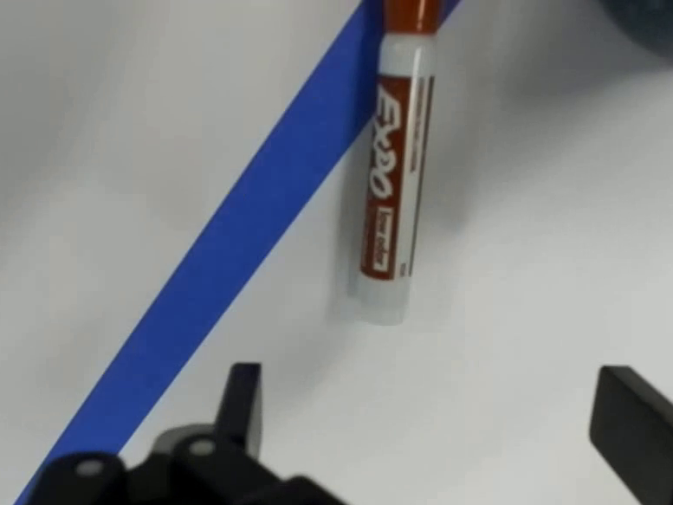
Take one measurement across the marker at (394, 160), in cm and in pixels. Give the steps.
Physical span ≈ 1.7 cm
Opposite edges: (371, 158), (423, 163)
Span in pixels = √((423 - 371)² + (163 - 158)²) = 52 px
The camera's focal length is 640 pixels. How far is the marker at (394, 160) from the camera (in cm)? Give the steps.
Distance from the camera = focal length × physical span / span in pixels = 640 × 1.7 / 52 = 20.9 cm
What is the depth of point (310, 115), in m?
0.212
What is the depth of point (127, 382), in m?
0.255
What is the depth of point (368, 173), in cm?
21.6
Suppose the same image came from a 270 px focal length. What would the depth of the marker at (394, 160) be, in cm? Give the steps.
Distance from the camera = focal length × physical span / span in pixels = 270 × 1.7 / 52 = 8.8 cm
